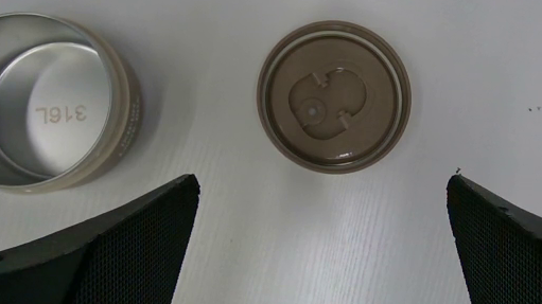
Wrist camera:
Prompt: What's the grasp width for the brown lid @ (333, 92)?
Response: I'd put it at 0.115 meters.

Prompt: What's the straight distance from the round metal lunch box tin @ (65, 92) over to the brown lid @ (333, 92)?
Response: Estimated: 0.198 meters.

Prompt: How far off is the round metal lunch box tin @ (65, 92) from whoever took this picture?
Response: Approximately 0.302 meters.

